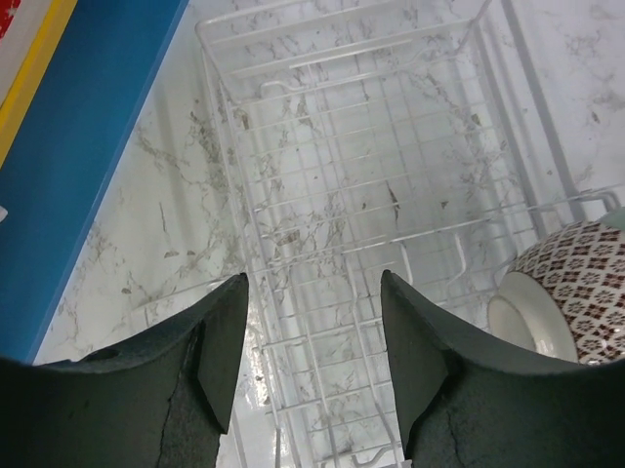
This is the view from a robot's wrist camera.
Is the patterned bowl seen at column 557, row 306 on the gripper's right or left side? Going by the photo, right.
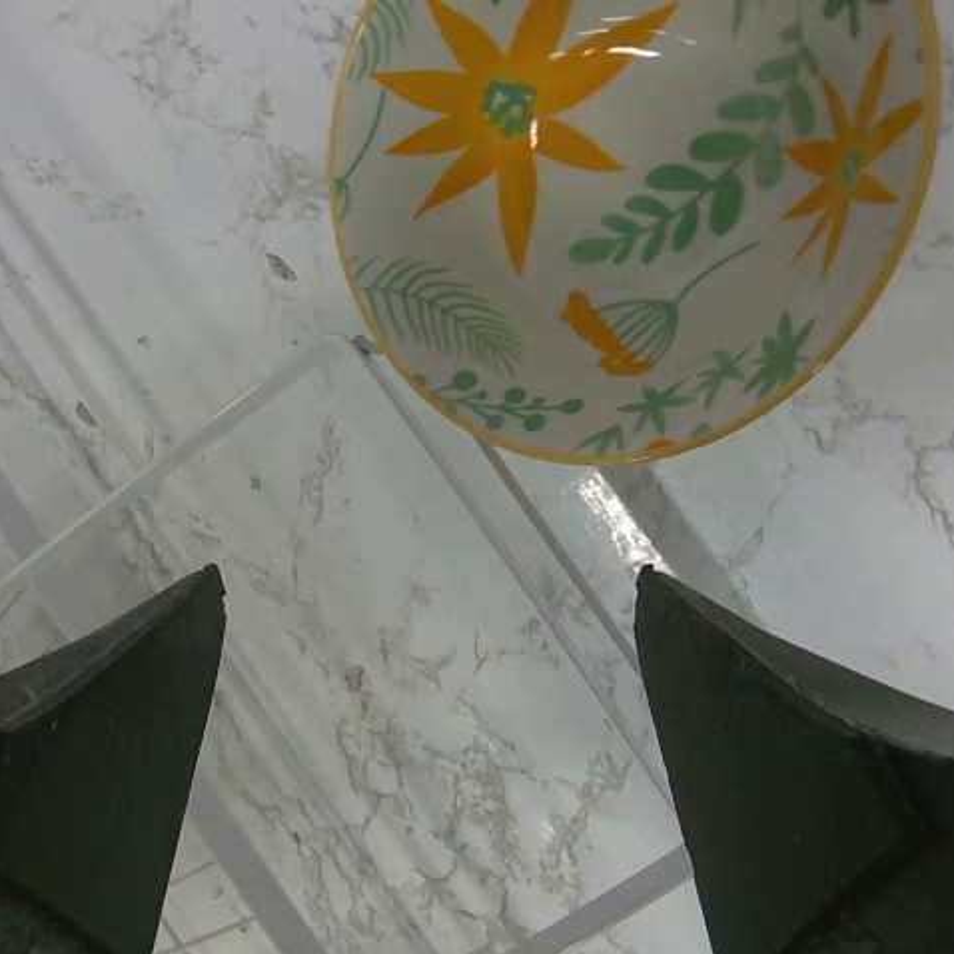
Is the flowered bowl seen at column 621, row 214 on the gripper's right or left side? Going by the photo, right.
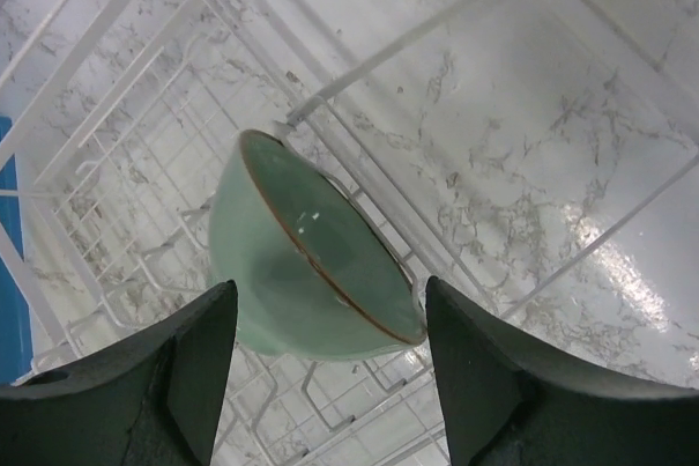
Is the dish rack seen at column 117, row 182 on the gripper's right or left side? Going by the photo, left.
